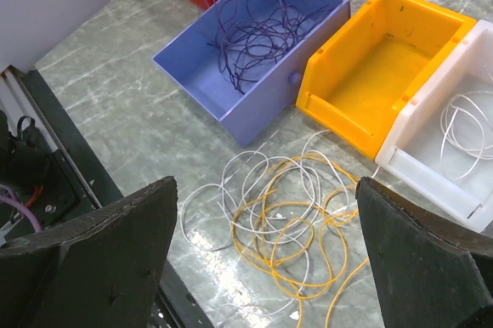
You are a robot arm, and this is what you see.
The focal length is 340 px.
Operator: Let me know the length of the yellow bin at pixel <371, 68>.
(A) 35.1 cm
(B) 18.2 cm
Robot: (B)
Operator: Estimate how far from the lens the blue bin at pixel <189, 59> is.
(A) 50.6 cm
(B) 16.7 cm
(C) 29.1 cm
(D) 88.1 cm
Robot: (A)
